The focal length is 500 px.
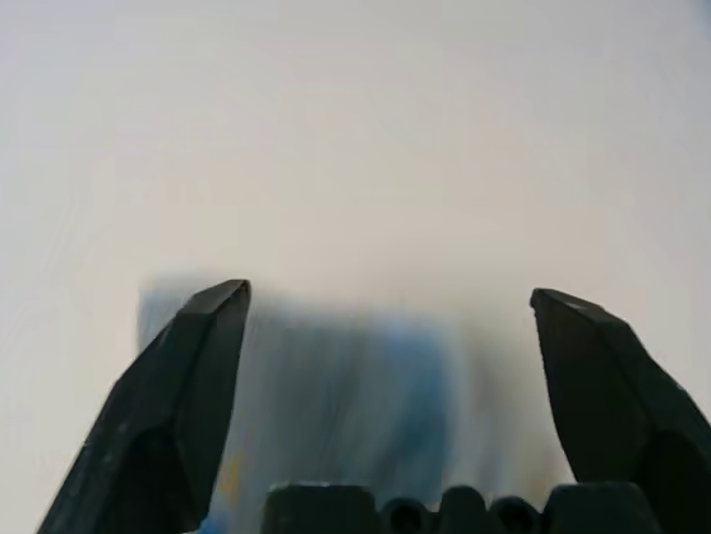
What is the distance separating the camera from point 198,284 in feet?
0.658

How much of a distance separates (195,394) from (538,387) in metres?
0.150

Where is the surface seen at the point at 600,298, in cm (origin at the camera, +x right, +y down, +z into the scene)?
(10.5, 1.3, 21.4)

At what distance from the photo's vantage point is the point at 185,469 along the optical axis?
0.242ft

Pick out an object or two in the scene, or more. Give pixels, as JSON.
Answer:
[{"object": "blurred rag", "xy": [336, 409]}]

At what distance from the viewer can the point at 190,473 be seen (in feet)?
0.250

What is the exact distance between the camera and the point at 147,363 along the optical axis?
0.267ft

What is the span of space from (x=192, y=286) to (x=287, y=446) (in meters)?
0.073

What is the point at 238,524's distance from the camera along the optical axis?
0.161 metres

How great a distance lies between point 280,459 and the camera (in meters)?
0.171

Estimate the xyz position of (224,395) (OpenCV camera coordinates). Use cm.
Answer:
(-2.6, 2.5, 9.7)

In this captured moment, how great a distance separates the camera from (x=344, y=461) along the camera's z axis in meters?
0.172

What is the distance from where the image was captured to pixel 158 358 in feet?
0.270
